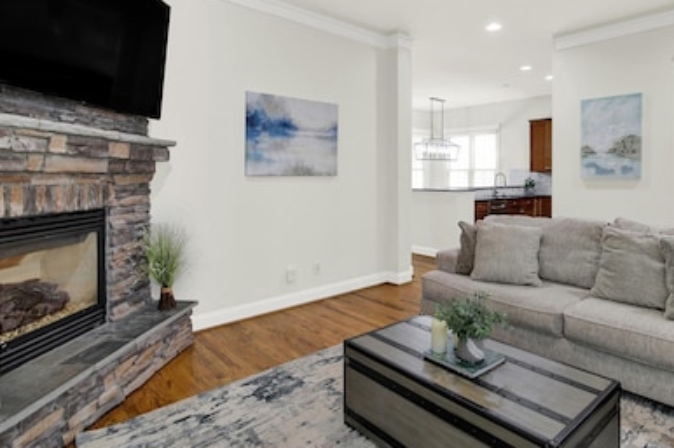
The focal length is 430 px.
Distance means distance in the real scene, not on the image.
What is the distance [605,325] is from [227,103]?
3122 mm

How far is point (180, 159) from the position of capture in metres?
3.44

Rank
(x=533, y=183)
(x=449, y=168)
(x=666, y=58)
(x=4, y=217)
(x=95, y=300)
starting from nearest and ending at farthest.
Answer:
(x=4, y=217), (x=95, y=300), (x=666, y=58), (x=533, y=183), (x=449, y=168)

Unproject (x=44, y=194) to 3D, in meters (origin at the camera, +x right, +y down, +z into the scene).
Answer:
(-1.46, -0.17, 2.39)

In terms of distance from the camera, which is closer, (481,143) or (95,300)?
(95,300)

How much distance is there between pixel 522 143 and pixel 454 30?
4329mm

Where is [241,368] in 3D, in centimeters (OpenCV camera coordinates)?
(-58, 91, 298)

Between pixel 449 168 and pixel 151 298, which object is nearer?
pixel 151 298

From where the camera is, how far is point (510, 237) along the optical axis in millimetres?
2997

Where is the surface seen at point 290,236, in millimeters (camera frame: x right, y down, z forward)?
(-401, 90, 4166)

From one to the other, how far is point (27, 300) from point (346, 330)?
2.04 metres

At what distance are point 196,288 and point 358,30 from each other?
2.98 m

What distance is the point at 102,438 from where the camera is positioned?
228 centimetres

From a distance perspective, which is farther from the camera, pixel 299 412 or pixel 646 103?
pixel 646 103

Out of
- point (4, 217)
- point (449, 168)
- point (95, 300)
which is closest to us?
point (4, 217)

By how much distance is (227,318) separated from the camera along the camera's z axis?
3792mm

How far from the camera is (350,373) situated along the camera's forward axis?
85.6 inches

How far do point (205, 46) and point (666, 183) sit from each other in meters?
4.26

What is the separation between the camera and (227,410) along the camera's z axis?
8.09ft

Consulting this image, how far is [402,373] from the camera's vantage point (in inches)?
72.8

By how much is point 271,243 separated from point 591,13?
12.2 feet

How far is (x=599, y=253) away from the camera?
9.09 feet

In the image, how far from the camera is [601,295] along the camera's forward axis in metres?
2.55
